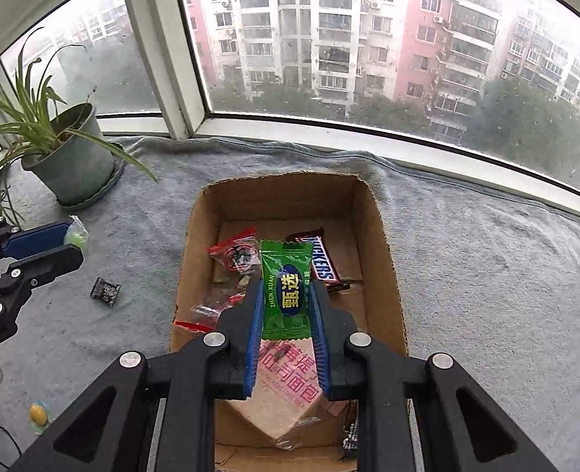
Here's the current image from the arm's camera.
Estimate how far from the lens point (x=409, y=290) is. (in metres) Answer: 0.263 metres
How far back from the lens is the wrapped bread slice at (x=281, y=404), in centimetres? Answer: 17.6 centimetres
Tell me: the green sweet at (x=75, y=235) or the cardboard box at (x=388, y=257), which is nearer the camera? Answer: the green sweet
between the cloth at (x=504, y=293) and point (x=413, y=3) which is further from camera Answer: the cloth at (x=504, y=293)
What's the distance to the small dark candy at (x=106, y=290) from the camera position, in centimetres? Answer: 26.4 centimetres
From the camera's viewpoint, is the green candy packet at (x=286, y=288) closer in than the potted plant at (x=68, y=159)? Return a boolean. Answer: true
